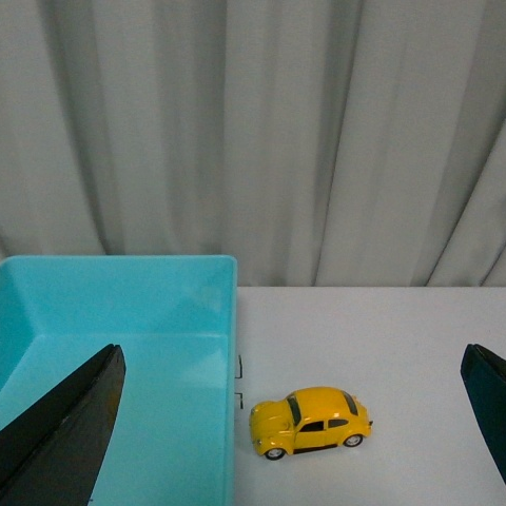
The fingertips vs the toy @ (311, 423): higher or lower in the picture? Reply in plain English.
In the picture, the fingertips appear higher than the toy @ (311, 423).
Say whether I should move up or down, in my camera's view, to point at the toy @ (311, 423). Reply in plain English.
To point straight at the toy @ (311, 423), the robot's hand shifts in its camera picture down.
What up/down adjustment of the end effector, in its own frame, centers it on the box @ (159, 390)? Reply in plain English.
The up/down offset of the box @ (159, 390) from the tool axis, in the gripper's frame, is 9.8 inches down.
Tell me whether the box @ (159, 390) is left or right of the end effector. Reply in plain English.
Compared with the jaws, the box @ (159, 390) is off to the left.
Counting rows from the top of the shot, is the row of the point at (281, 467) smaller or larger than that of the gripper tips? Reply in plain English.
The row number is larger for the point at (281, 467).
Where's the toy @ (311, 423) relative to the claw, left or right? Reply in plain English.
In the photo, the toy @ (311, 423) is found to the right of the gripper.
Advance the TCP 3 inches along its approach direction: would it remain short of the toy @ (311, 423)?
yes
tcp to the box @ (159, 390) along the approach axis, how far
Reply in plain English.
The fingertips would draw level with the box @ (159, 390) after a forward move of 8.5 inches.
